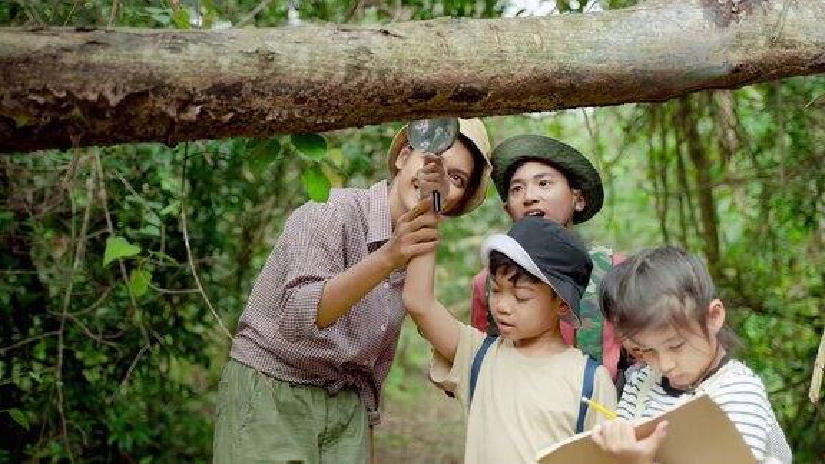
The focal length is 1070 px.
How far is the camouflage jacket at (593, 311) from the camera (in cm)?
280.3
